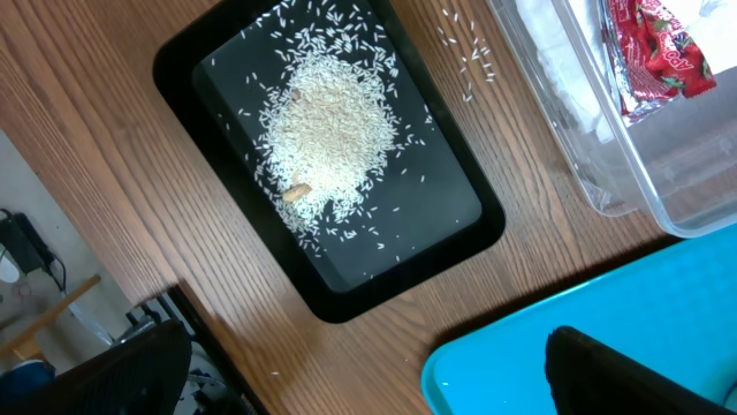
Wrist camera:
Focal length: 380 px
Compared with the jaws, the black tray located at <446, 225> is off to the right.
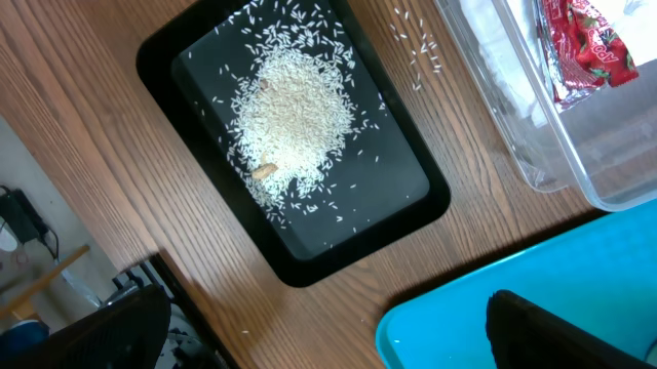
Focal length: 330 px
Compared with the jaws, the teal tray located at <585, 275> is off to the right.
